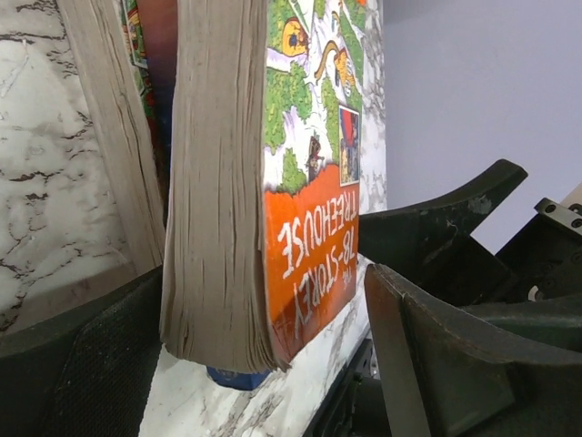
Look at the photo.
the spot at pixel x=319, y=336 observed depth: 36.7 cm.
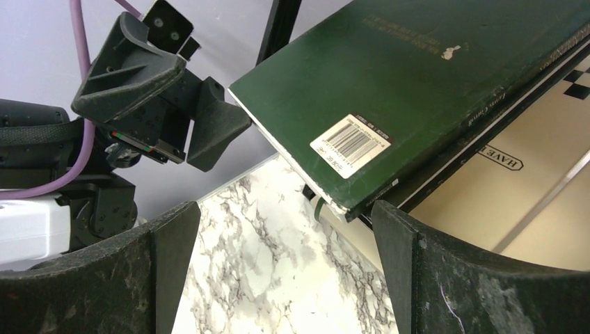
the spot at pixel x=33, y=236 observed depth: 24.6 cm.
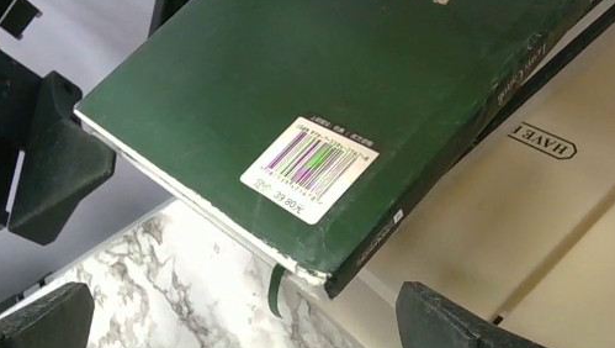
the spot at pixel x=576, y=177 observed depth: 21.5 cm.
